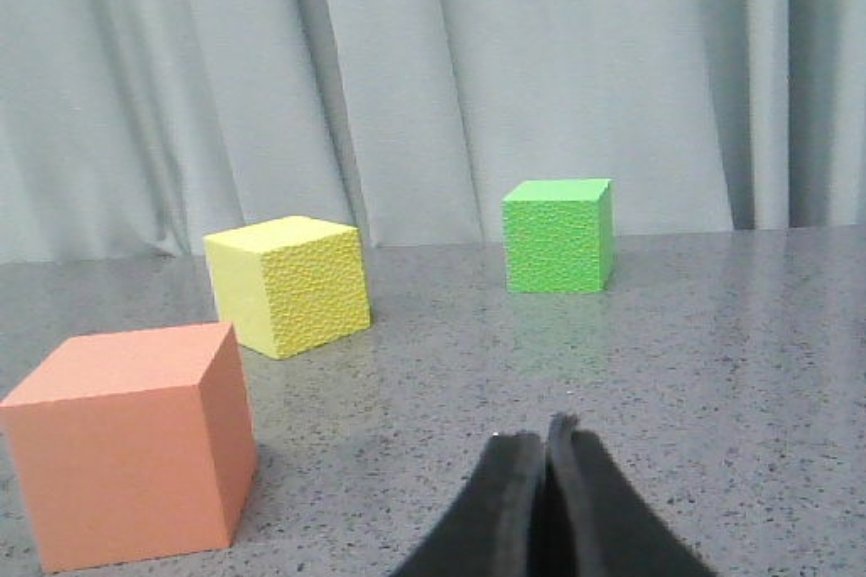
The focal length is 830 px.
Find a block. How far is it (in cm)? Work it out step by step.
Location: (129, 426)
Edges: (14, 461), (250, 428)
Size in pixels = sqrt((250 - 14)**2 + (461 - 428)**2) = 238 px
True size ~ 7.9 cm
Distance from the camera = focal length * true size / size in pixels = 830 * 7.9 / 238 = 27.6 cm
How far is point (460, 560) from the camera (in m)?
0.082
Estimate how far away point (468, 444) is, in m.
0.344
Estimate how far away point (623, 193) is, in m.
0.641
